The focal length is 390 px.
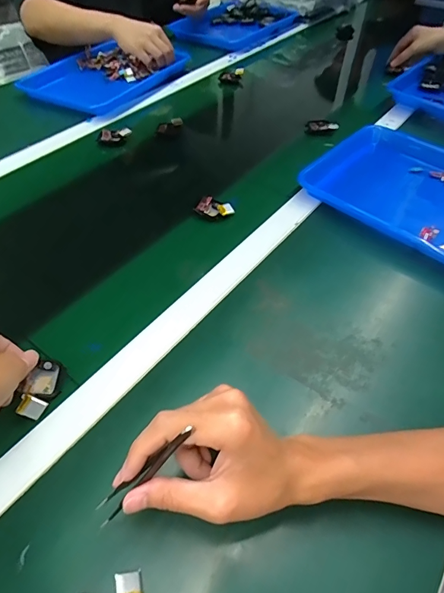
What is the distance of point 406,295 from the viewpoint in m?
0.488

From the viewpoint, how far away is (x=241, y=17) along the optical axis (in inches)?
43.52

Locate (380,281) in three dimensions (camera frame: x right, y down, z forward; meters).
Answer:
(0.208, -0.019, 0.507)

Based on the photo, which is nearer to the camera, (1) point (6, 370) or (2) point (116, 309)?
(1) point (6, 370)

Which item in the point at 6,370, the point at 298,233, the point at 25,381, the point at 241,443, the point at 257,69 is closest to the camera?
the point at 241,443

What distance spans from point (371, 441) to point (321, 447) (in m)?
0.043

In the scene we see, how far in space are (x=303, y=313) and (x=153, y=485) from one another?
26.2cm

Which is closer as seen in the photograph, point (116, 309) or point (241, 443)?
point (241, 443)

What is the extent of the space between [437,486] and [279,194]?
1.455 feet

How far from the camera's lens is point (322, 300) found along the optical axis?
47.2 centimetres

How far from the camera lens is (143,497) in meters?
0.262

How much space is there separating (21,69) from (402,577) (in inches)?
93.35

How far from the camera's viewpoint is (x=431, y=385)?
15.68 inches

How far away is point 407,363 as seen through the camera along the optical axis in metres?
0.410

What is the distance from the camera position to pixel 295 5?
43.29 inches

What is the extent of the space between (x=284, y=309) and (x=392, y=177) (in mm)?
354

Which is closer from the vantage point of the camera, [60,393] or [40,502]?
[40,502]

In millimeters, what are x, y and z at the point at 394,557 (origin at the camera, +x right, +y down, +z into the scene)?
(130, 197, 291)

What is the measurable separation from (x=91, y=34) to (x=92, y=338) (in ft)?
2.603

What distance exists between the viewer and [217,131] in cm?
248.5

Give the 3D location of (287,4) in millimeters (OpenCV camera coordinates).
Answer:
(190, -846, 1119)

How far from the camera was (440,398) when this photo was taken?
1.275 feet

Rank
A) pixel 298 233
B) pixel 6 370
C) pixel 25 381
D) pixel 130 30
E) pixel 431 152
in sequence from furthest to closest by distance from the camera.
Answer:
1. pixel 130 30
2. pixel 431 152
3. pixel 298 233
4. pixel 25 381
5. pixel 6 370
